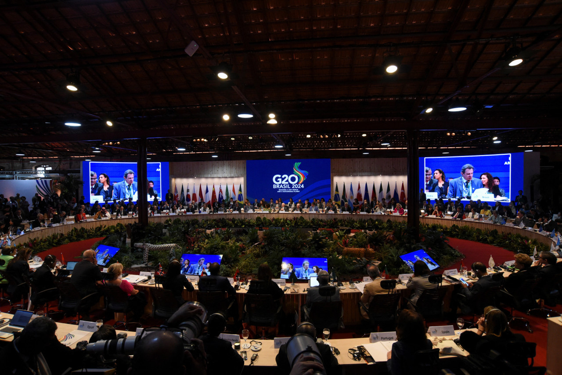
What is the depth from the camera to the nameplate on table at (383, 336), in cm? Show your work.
Opposite edges: (369, 337), (396, 336)
Real span across the line of sight ≈ 29.6 cm
Span in the image = √((396 - 369)² + (337 - 336)²) = 27 px
Focal length ≈ 280 px
Depth = focal length × real span / span in the image = 280 × 29.6 / 27 = 307.0 cm
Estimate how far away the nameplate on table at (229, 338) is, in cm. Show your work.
Opposite edges: (218, 337), (240, 339)
Real span across the line of sight ≈ 23.6 cm
Span in the image = √((240 - 218)² + (339 - 337)²) = 22 px
Depth = focal length × real span / span in the image = 280 × 23.6 / 22 = 300.4 cm
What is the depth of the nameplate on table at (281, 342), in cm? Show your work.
Opposite edges: (274, 338), (290, 337)
Real span across the line of sight ≈ 17.7 cm
Span in the image = √((290 - 274)² + (338 - 337)²) = 16 px
Depth = focal length × real span / span in the image = 280 × 17.7 / 16 = 309.8 cm
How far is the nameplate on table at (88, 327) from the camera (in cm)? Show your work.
Opposite edges: (78, 325), (97, 328)
Real span across the line of sight ≈ 23.7 cm
Span in the image = √((97 - 78)² + (328 - 325)²) = 19 px
Depth = focal length × real span / span in the image = 280 × 23.7 / 19 = 349.3 cm
